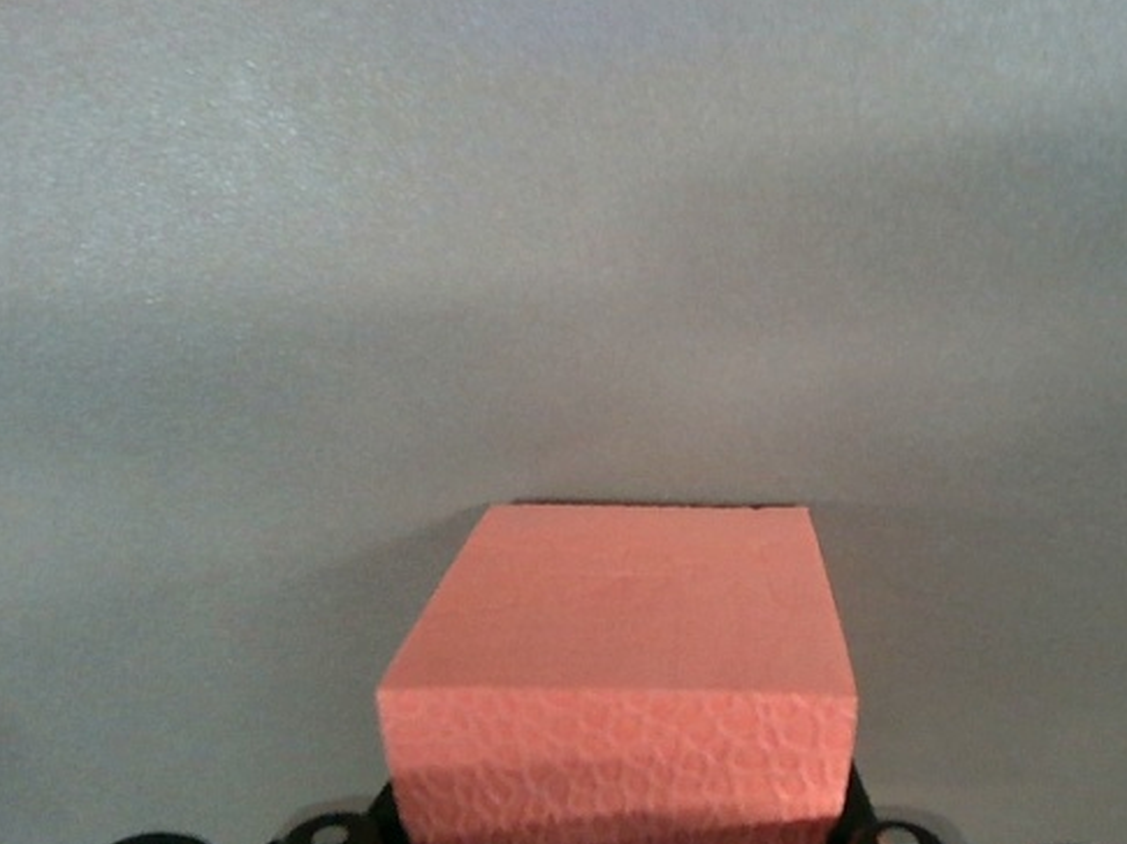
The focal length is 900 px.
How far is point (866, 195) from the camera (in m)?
0.156
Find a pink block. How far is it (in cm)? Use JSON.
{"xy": [617, 701], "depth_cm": 11.1}
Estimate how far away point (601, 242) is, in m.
0.159
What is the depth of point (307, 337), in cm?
16.4
